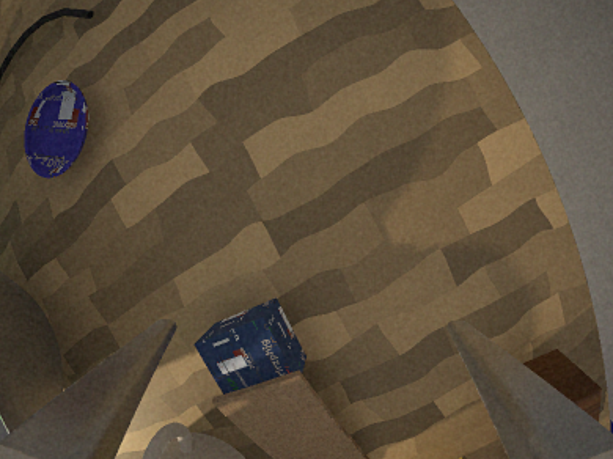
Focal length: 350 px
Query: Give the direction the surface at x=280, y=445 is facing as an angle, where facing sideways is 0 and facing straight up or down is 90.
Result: roughly 72°
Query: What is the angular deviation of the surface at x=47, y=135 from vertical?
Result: roughly 88°
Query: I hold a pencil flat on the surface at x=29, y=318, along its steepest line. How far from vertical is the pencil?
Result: roughly 38°
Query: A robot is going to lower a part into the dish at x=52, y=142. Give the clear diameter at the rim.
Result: roughly 62 mm
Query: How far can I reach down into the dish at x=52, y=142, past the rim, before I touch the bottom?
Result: roughly 9 mm
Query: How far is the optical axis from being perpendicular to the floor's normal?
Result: roughly 80°
